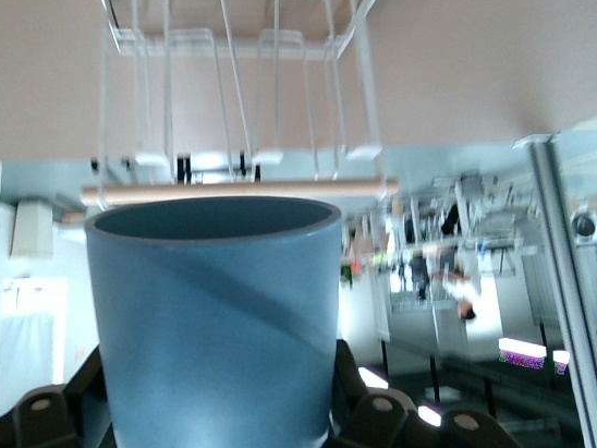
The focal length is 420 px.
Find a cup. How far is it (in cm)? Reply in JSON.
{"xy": [216, 318], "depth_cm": 9.6}
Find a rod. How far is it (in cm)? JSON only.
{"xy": [227, 188], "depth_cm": 32.7}
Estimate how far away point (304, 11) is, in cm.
38.1
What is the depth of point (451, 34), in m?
0.437
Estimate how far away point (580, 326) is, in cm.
71.3
